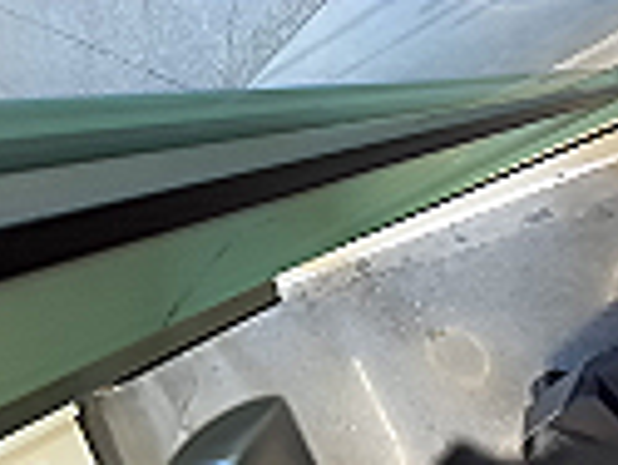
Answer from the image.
Is the point at (388, 413) in front of the point at (46, 180), as seen from the camera?
Answer: no
Tell me how far into the scene the point at (595, 225) sits, measured from the camera. Roughly is fine.
Answer: roughly 3 ft
Nearer to camera: the point at (343, 294), or the point at (432, 299)?
Answer: the point at (432, 299)
I want the one farther from the camera, the point at (402, 274) or the point at (506, 304).
Answer: the point at (402, 274)
